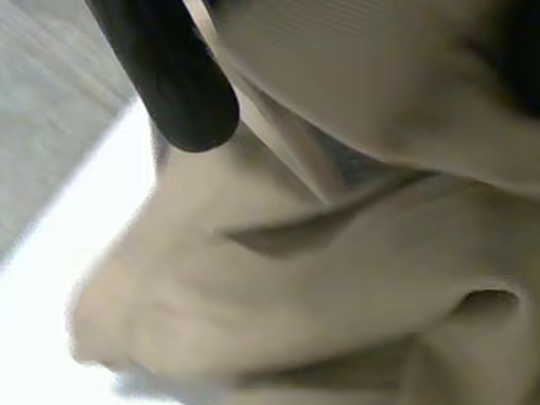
Q: Estimate the distance from the camera to pixel <6, 160>.
A: ~576mm
Q: How far is pixel <23, 48> away from pixel <7, 183>?
A: ~107mm
Q: Any idea how far pixel <32, 288> is from pixel <130, 155>?
A: ~117mm
Q: From where this photo was taken, how far away is pixel <23, 48>?
A: ~578mm
Q: distance from camera to pixel <32, 288>?
A: ~503mm
Q: How far is pixel <130, 155> from where the picture was taken?
A: ~551mm
Q: Pixel <7, 183> — depth?
A: ~577mm
Q: Estimate depth: pixel <45, 299>.
A: ~480mm
